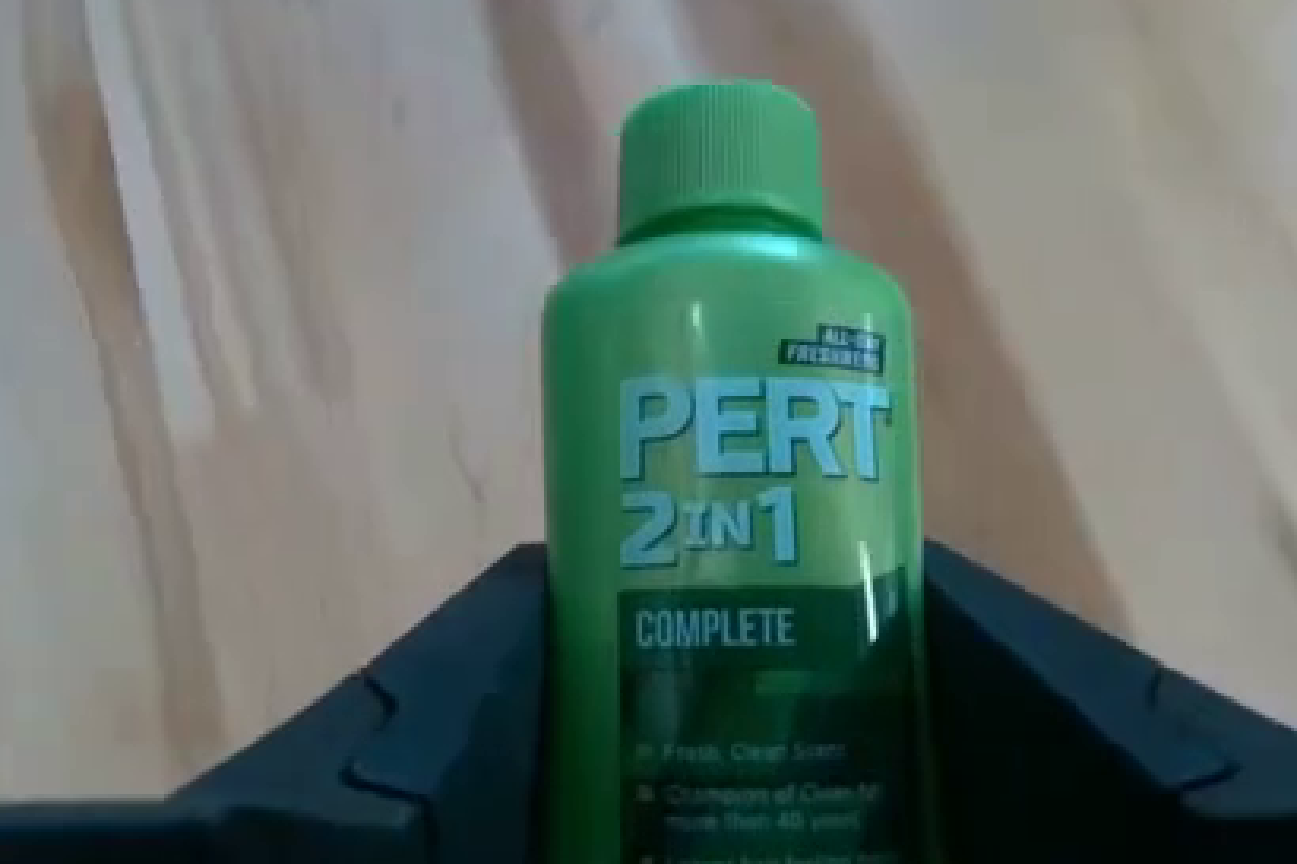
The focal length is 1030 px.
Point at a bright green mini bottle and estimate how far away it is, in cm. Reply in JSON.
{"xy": [735, 754], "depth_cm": 7.9}
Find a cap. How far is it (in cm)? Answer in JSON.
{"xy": [722, 147], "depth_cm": 9.8}
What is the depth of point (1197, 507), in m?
0.203
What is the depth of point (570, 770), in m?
0.083
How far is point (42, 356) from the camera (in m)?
0.199
